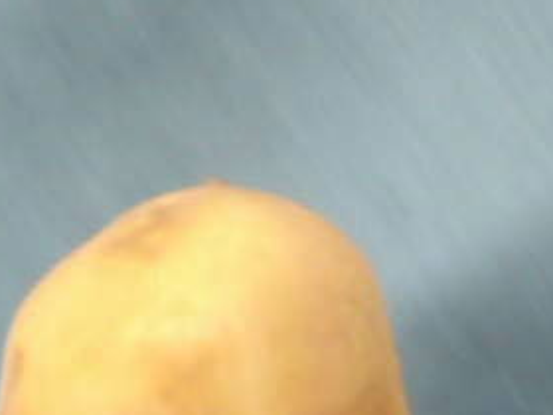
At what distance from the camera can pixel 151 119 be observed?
37.7 cm

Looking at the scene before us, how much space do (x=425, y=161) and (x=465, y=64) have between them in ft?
0.152

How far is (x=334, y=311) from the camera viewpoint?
0.108 meters

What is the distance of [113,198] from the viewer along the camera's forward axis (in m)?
0.366

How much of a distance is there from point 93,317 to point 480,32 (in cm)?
32.4

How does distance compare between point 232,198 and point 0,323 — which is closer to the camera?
point 232,198

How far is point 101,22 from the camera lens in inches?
15.22

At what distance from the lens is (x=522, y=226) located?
0.374 m

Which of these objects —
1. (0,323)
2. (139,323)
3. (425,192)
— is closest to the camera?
(139,323)

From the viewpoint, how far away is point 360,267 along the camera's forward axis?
123 mm

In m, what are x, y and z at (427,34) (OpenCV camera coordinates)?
(0.064, -0.073, 0.395)

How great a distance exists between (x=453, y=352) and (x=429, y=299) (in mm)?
23

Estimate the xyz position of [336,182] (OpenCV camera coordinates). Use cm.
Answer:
(2.5, -1.0, 37.4)

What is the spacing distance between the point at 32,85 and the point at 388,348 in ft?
0.957

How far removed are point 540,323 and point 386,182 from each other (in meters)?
0.084

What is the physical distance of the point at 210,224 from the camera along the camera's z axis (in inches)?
4.38

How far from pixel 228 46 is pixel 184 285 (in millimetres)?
296

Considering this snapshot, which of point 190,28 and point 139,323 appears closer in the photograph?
point 139,323

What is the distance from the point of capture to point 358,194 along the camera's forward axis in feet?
1.226

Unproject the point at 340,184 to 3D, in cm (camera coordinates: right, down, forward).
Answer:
(2.6, -0.9, 37.4)

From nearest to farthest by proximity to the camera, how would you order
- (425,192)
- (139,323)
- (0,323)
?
(139,323) → (0,323) → (425,192)

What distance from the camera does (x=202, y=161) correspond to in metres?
0.373

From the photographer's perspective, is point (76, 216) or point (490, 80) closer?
point (76, 216)
